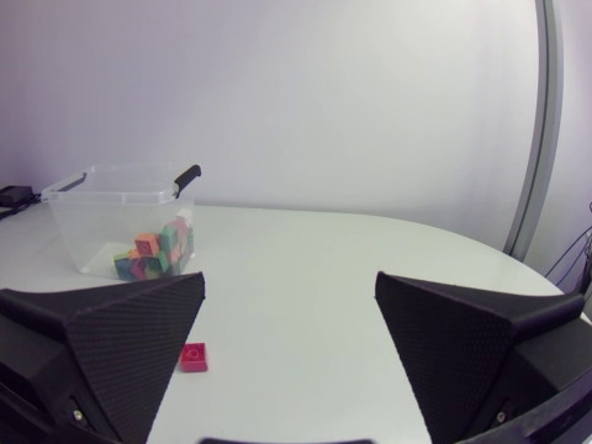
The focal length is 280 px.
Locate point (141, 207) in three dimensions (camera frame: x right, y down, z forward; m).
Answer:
(-0.223, -0.018, 0.361)

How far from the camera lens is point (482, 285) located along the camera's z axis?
0.46m

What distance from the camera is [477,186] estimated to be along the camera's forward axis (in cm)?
73.4

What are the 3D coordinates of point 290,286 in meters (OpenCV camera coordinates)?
(-0.009, 0.111, 0.470)

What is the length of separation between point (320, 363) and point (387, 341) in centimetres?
10.4

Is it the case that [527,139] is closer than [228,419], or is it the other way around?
[228,419]

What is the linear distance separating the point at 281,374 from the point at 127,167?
486mm

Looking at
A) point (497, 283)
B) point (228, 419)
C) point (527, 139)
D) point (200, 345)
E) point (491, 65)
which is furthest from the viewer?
point (527, 139)

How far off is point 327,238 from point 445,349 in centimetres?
57.0

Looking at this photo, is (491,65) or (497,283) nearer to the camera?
(497,283)

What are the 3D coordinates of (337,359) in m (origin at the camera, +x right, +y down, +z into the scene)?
(0.053, 0.179, 0.330)

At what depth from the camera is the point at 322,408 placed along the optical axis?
26.2 centimetres

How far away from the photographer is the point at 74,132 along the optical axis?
2.303 ft

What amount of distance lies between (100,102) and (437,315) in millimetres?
965

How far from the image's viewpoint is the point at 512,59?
21.73 inches

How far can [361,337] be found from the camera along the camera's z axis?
366 millimetres

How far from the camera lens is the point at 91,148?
2.388ft

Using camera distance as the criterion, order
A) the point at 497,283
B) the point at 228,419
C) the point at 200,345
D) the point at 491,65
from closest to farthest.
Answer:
the point at 228,419 < the point at 200,345 < the point at 497,283 < the point at 491,65

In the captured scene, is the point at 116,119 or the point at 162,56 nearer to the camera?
the point at 162,56

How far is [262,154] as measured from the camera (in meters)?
0.73

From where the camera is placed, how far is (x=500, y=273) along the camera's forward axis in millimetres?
494

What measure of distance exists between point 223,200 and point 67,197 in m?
0.48

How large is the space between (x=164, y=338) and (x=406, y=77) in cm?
75.8
